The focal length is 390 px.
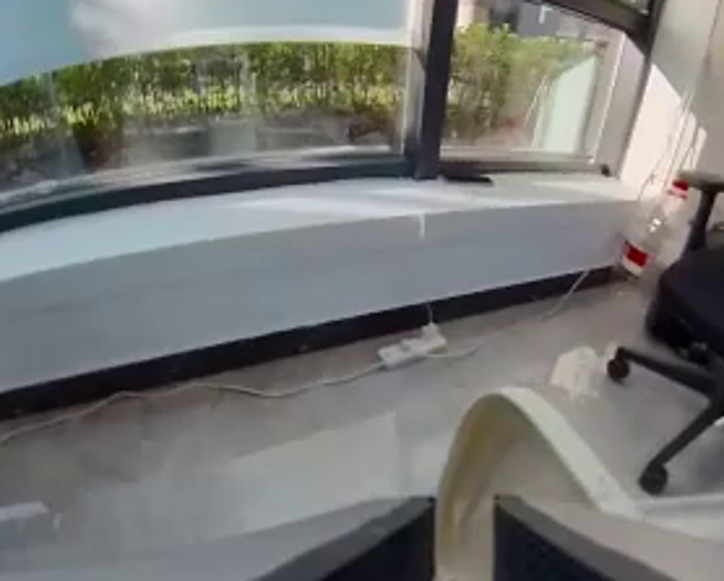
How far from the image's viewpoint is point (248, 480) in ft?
2.57

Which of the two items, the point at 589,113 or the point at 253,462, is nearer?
the point at 253,462

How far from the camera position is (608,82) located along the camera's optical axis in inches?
49.87

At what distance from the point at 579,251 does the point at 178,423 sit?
1314 mm

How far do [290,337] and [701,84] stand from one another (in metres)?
1.58

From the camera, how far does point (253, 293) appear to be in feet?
3.11

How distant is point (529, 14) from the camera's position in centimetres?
107.8

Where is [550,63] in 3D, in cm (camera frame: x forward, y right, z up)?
(120.5, 64.8, 84.5)

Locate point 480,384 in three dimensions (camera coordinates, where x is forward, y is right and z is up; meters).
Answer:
(0.974, 0.303, -0.248)

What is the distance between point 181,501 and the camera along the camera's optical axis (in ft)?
2.44

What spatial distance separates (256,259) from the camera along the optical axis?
906 millimetres

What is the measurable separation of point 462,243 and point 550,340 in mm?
419

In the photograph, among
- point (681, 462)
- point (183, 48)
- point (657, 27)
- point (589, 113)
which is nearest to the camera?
point (681, 462)

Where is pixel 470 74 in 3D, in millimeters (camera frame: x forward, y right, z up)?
(1162, 325, 716)

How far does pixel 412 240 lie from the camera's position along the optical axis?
1.00m

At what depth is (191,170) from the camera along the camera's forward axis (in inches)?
42.21

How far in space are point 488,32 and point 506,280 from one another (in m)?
0.82

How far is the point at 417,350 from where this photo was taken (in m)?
1.05

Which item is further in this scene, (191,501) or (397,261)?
(397,261)

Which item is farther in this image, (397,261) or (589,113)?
(589,113)

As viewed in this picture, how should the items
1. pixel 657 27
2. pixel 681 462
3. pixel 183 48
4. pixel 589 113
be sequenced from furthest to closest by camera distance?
pixel 589 113
pixel 657 27
pixel 183 48
pixel 681 462

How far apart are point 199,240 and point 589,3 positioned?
1.40 metres

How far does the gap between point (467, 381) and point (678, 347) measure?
76.2 centimetres
